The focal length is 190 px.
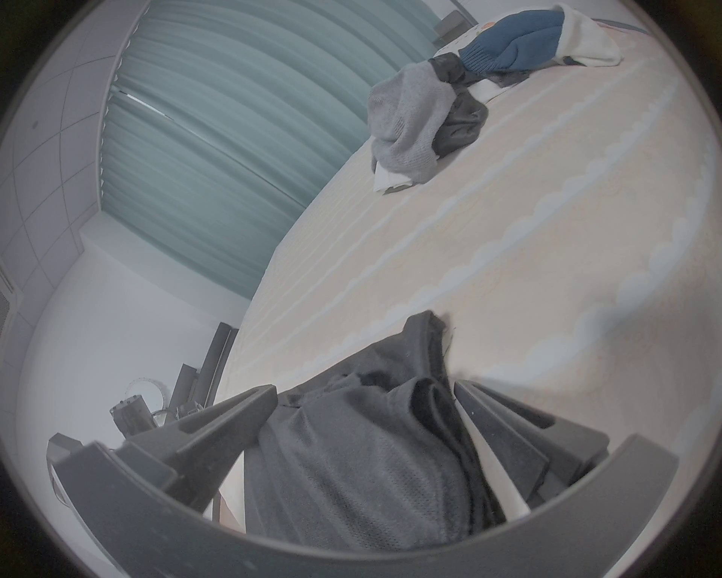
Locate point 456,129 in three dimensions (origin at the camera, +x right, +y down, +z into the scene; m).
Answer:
(0.119, -0.199, 0.185)

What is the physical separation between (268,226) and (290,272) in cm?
134.2

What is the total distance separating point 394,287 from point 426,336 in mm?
77

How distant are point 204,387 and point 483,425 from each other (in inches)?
99.99

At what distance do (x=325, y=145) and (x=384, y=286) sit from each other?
1.395 meters

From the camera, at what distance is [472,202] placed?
0.150 m

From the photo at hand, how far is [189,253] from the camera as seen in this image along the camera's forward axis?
1.810 meters

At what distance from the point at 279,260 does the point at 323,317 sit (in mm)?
804

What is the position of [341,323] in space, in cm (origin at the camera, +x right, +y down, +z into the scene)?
(-2.2, 3.8, 22.1)

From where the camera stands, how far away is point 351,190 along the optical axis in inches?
19.90

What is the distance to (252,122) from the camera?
3.194 ft

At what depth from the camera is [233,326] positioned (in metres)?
2.161

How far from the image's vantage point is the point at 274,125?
1010 mm

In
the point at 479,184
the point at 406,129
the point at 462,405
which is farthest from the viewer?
the point at 406,129

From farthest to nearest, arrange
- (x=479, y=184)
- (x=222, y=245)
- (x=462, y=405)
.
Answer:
(x=222, y=245)
(x=479, y=184)
(x=462, y=405)

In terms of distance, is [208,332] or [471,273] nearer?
[471,273]

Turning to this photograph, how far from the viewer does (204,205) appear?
141.4 centimetres

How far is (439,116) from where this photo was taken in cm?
17.4

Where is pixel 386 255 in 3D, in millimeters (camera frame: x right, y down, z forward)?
(29, -38, 216)

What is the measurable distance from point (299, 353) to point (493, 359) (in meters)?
0.245

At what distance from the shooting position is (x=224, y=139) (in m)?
1.029

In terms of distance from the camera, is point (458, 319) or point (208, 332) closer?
point (458, 319)

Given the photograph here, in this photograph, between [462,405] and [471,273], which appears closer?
[462,405]
